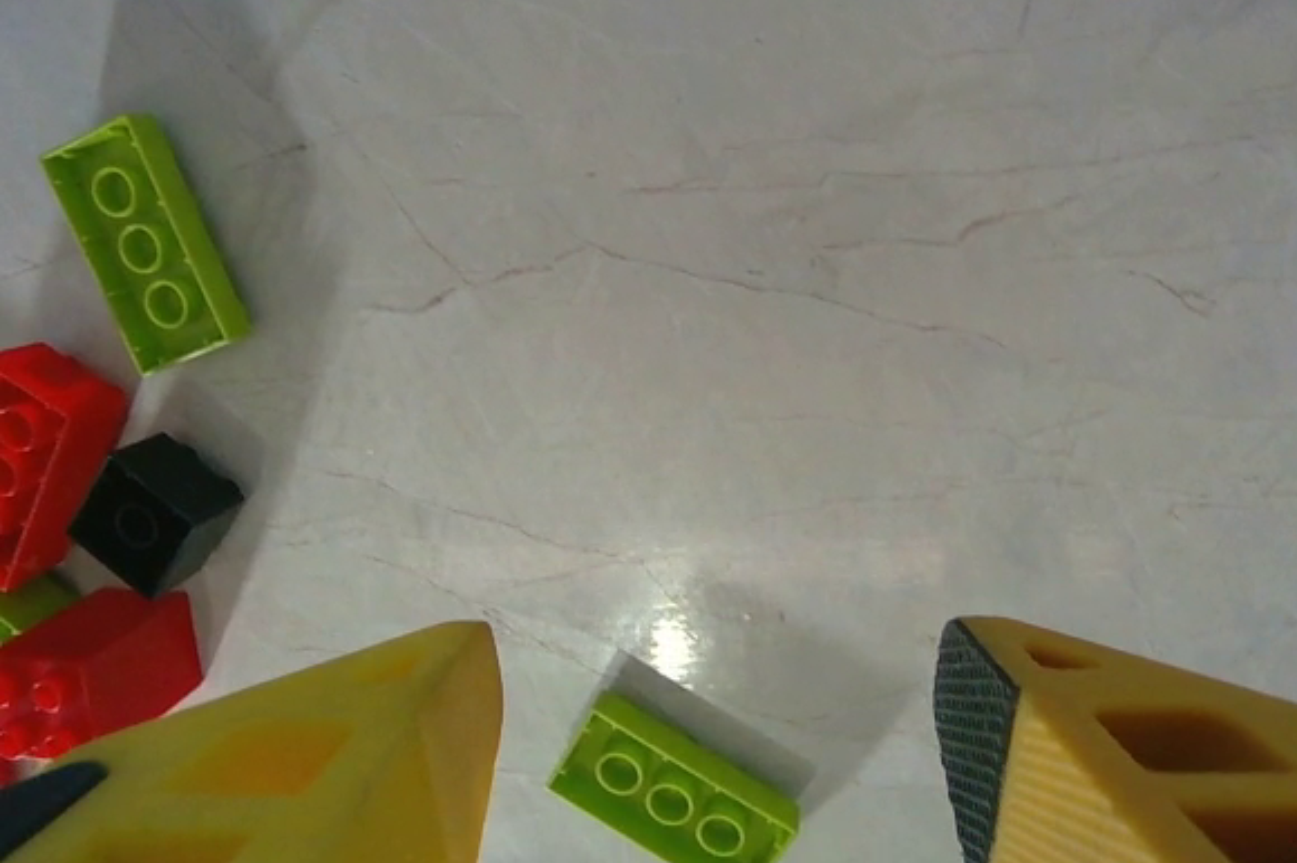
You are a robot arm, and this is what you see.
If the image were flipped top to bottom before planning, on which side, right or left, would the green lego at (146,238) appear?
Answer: left
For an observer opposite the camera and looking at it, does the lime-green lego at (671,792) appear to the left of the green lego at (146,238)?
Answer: yes
